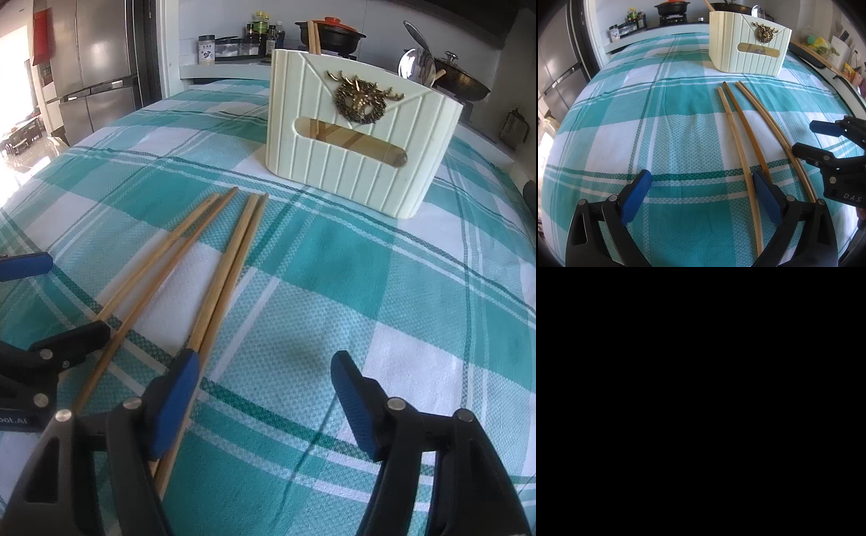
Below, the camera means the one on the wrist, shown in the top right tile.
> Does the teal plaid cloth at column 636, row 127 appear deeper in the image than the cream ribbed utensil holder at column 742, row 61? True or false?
false
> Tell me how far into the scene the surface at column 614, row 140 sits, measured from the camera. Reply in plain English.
I'd say 13.6 centimetres.
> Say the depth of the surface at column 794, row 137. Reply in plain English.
That's 13.7 centimetres.
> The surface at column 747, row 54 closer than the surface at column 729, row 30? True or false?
false
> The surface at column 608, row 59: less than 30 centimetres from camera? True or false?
false
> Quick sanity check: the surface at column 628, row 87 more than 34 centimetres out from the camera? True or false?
false
